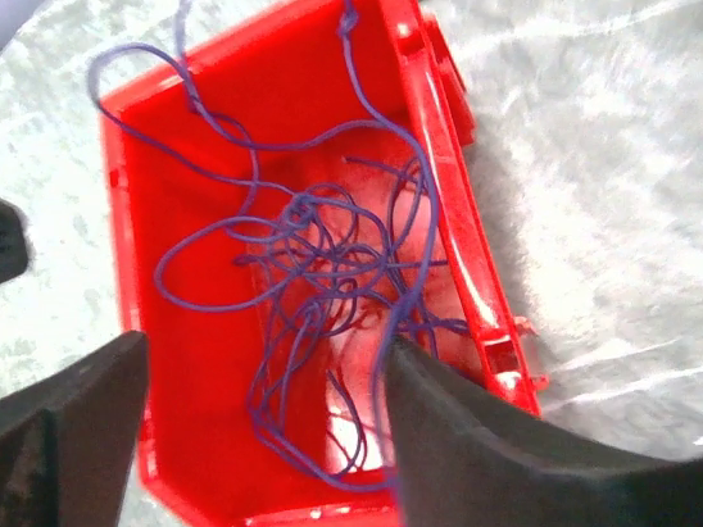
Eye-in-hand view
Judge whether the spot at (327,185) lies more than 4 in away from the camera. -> yep
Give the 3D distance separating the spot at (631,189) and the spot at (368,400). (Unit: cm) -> 12.3 cm
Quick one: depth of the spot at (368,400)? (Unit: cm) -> 22.6 cm
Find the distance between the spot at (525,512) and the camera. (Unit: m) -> 0.063 m
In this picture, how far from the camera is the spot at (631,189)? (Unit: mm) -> 207 mm
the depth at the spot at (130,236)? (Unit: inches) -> 7.3 in
